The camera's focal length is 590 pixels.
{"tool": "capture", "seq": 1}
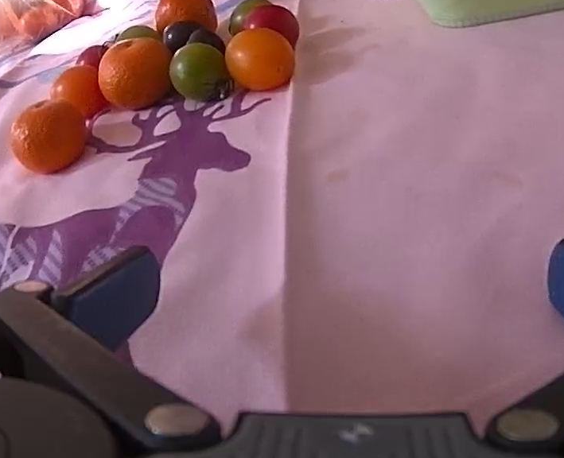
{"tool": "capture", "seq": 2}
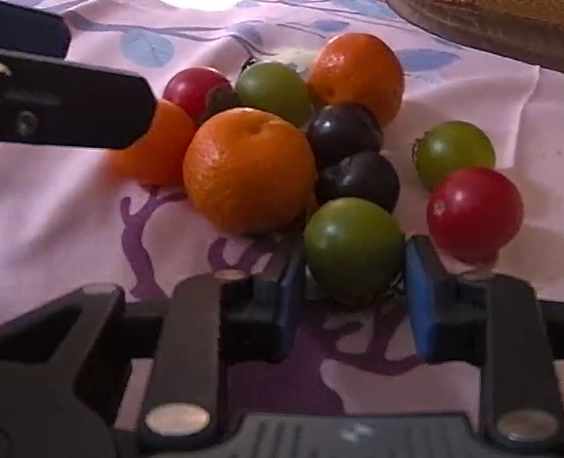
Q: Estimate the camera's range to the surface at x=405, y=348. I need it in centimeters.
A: 15.9
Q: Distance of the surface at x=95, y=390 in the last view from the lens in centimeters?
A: 7.7
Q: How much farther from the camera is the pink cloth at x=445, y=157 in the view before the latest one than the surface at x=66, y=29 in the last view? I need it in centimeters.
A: 3.5
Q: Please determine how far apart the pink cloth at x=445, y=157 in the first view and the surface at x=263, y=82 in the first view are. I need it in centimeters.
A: 10.4
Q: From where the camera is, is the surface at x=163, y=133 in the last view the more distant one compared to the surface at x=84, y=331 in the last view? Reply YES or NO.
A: YES
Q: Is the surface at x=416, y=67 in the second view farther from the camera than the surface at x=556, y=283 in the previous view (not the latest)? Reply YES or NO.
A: YES
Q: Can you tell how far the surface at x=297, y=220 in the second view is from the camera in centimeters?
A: 19.2
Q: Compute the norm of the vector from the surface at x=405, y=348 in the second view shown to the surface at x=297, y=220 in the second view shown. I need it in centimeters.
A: 5.7
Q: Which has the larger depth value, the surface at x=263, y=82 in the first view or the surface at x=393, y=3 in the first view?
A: surface at x=393, y=3 in the first view
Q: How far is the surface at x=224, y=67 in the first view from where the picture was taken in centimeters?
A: 27.6
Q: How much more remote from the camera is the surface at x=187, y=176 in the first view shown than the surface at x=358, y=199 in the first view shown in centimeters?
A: 4.1
